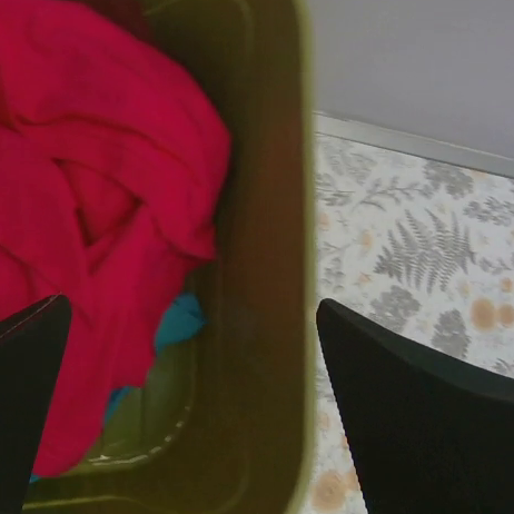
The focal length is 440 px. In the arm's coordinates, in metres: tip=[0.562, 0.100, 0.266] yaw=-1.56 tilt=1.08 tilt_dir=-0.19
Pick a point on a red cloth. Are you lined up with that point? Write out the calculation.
Red cloth: at (50, 152)
Spot straight below the gripper: (122, 314)
Gap right in the picture ≈ -0.045 m
Gap up in the picture ≈ 0.099 m
Picture right, in the arm's axes = (cos(yaw), sin(yaw)) = (cos(-1.56), sin(-1.56)) = (0.011, -1.000)
Picture up, in the arm's axes = (-sin(yaw), cos(yaw)) = (1.000, 0.011)
Move = gap right · picture right + gap up · picture up = -0.045 · (0.011, -1.000) + 0.099 · (1.000, 0.011) = (0.099, 0.046) m
New position = tip + move = (0.562, 0.100) + (0.099, 0.046) = (0.661, 0.146) m
Length of the move = √(0.099² + 0.046²) = 0.109 m
Lined up (within 0.02 m)? 0.109 ≥ 0.02, so no
